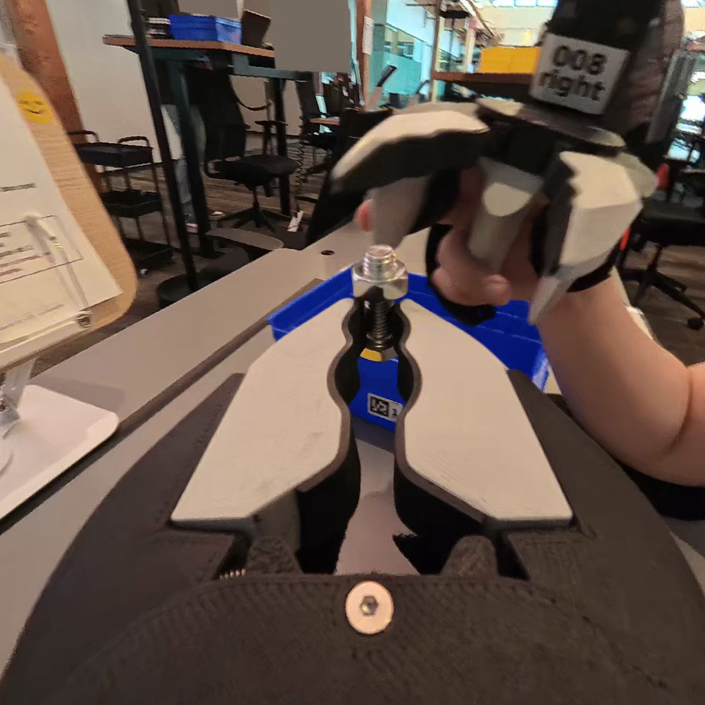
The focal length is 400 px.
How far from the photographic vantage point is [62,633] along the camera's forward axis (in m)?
0.056

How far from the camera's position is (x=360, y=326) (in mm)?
124

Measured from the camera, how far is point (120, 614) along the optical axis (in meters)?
0.058

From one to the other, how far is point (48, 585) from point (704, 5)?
7563 millimetres

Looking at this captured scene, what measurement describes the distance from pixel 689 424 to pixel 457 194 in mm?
311

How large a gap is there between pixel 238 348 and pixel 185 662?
0.545 meters

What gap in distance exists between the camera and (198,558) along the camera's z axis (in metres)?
0.063

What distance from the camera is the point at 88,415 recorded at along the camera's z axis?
0.456 meters

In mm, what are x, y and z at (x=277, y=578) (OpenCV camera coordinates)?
(-9, 30, 56)

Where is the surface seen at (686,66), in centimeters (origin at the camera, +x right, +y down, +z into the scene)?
(126.8, -108.2, 134.7)

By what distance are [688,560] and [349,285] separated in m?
0.469

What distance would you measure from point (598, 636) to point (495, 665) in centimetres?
1.3

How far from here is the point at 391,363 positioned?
383 millimetres

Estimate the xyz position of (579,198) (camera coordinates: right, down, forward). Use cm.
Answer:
(7.0, -4.7, 11.3)

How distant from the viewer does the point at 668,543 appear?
59 millimetres

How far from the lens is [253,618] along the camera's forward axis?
52mm

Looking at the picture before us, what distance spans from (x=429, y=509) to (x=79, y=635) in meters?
0.051

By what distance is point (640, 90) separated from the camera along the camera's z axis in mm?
1612
